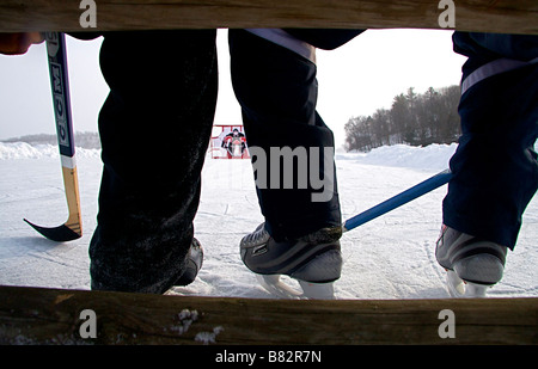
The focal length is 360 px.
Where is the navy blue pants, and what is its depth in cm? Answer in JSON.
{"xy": [287, 125], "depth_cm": 84.3}
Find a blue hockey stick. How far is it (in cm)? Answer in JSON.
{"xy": [398, 200], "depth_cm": 118.1}
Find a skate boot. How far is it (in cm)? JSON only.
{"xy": [295, 262], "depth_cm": 92.8}
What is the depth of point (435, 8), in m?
0.50
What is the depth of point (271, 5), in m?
0.50
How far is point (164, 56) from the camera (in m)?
0.70
